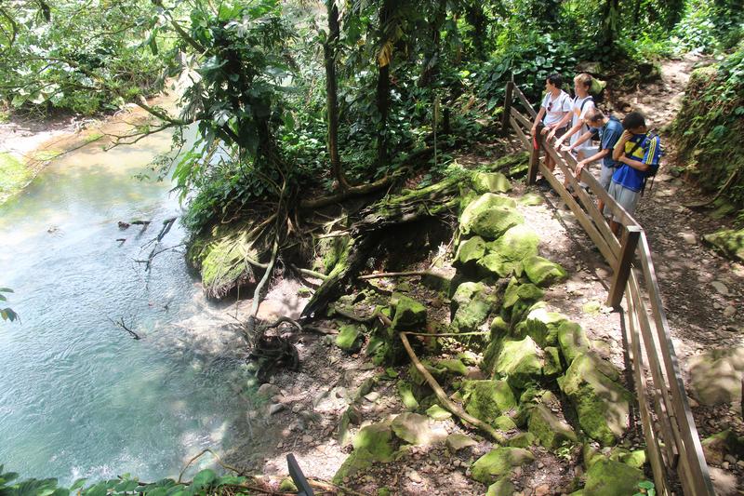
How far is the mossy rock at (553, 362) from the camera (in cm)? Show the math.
Edges: (552, 346), (552, 375)
True size ~ 24.8 cm
Size in pixels = 375 - 346 = 29 px
Focal length ~ 470 px
Distance = focal length * true size / size in pixels = 470 * 24.8 / 29 = 401.9 cm
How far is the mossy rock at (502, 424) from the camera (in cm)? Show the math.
Edges: (492, 424), (516, 424)
True size ~ 20.7 cm
Size in pixels = 516 - 492 = 24 px
Distance = focal length * true size / size in pixels = 470 * 20.7 / 24 = 405.4 cm
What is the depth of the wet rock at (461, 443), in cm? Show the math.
Edges: (445, 445), (475, 441)
True size ~ 26.2 cm
Size in pixels = sqrt((475 - 445)**2 + (445 - 441)**2) = 30 px
Distance = focal length * true size / size in pixels = 470 * 26.2 / 30 = 410.5 cm
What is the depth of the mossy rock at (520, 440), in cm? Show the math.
Edges: (506, 440), (534, 444)
True size ~ 21.8 cm
Size in pixels = sqrt((534 - 506)**2 + (444 - 440)**2) = 28 px
Distance = focal length * true size / size in pixels = 470 * 21.8 / 28 = 365.9 cm
